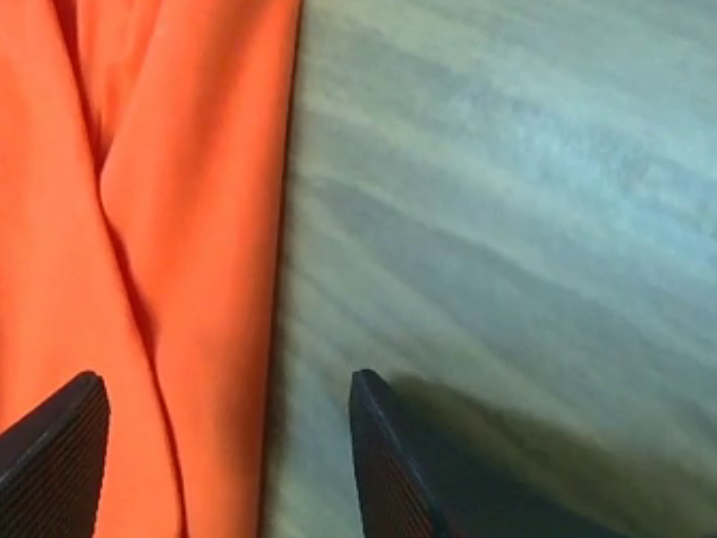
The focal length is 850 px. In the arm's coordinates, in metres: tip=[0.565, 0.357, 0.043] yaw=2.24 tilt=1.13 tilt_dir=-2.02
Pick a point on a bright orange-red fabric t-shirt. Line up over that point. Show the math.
Bright orange-red fabric t-shirt: pixel (60, 208)
Spot straight below the gripper: (304, 388)
Error right in the image ≈ -0.065 m
Error up in the image ≈ 0.041 m
Image right, in the arm's axes = (cos(yaw), sin(yaw)) = (cos(2.24), sin(2.24)) = (-0.620, 0.784)
Image up, in the arm's axes = (-sin(yaw), cos(yaw)) = (-0.784, -0.620)
Move = error right · image right + error up · image up = -0.065 · (-0.620, 0.784) + 0.041 · (-0.784, -0.620) = (0.008, -0.076) m
Target = tip + move = (0.565, 0.357) + (0.008, -0.076) = (0.573, 0.281) m
Distance to move = √(0.008² + (-0.076)²) = 0.076 m
Lined up already (within 0.02 m)? 0.076 ≥ 0.02, so no
